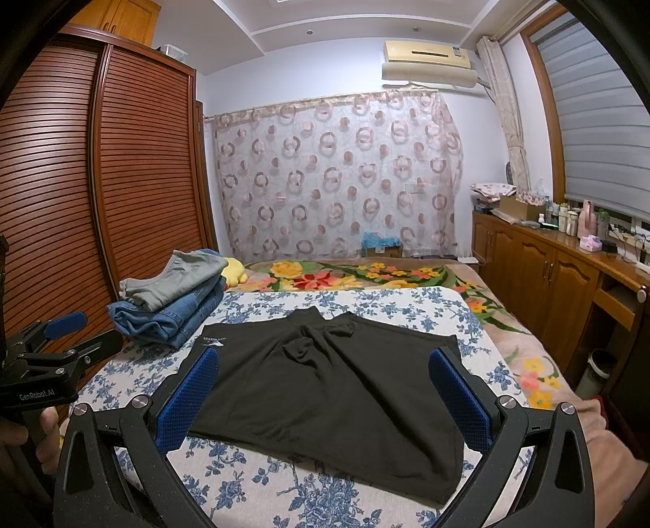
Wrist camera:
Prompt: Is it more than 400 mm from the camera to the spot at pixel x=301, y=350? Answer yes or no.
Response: No.

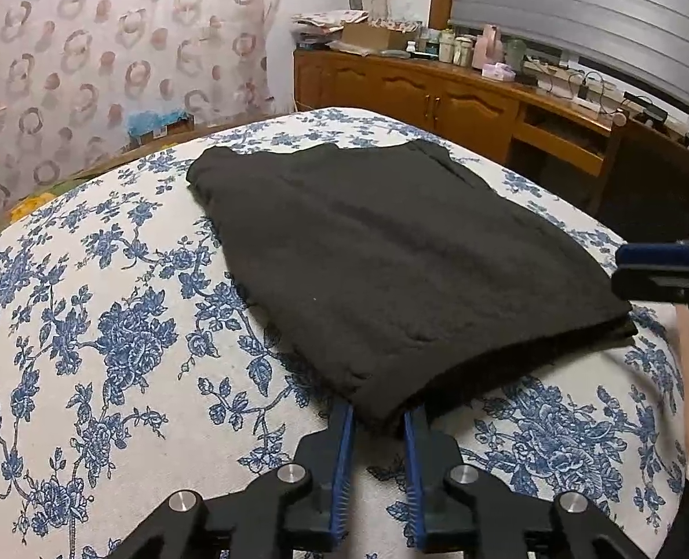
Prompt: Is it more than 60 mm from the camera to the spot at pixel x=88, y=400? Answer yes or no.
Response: Yes.

